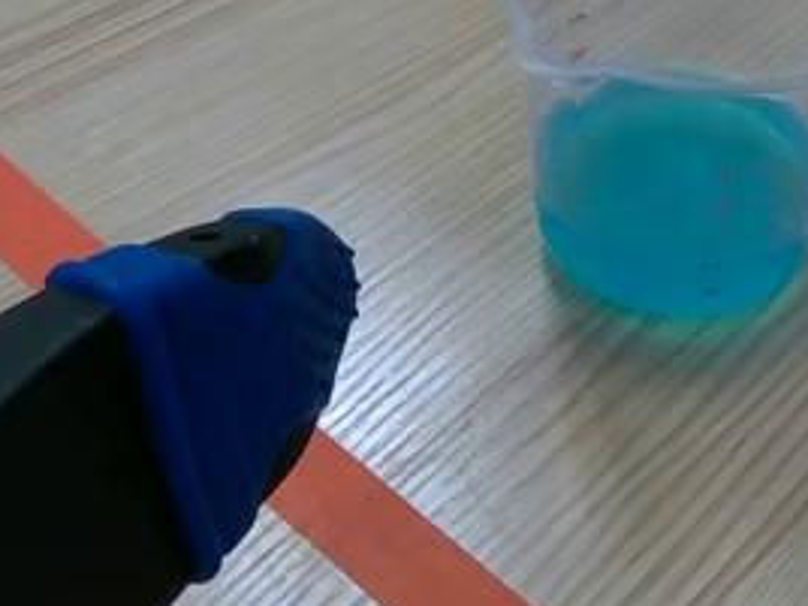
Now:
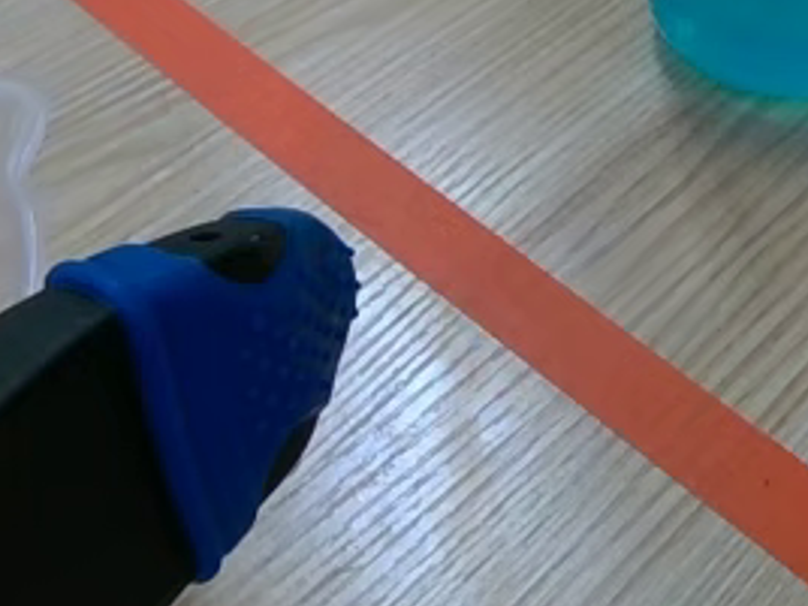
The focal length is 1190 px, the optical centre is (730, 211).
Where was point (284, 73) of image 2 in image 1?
hidden
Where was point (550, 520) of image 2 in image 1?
out of view
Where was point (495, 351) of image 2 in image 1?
[357, 600]
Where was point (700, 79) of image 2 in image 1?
[587, 295]
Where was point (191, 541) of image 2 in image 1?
on the gripper
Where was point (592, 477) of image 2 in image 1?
out of view
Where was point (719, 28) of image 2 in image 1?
[603, 249]
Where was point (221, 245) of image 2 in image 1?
on the gripper
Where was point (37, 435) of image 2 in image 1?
on the gripper
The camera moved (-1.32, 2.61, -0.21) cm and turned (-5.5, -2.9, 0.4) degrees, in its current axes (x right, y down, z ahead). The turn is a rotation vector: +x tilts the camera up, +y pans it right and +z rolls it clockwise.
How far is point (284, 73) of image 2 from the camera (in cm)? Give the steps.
Same point in image 1: hidden, so can't triangulate
Depth ≈ 30.3 cm
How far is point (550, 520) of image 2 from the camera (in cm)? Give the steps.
Same point in image 1: out of view, so can't triangulate
Depth ≈ 22.9 cm
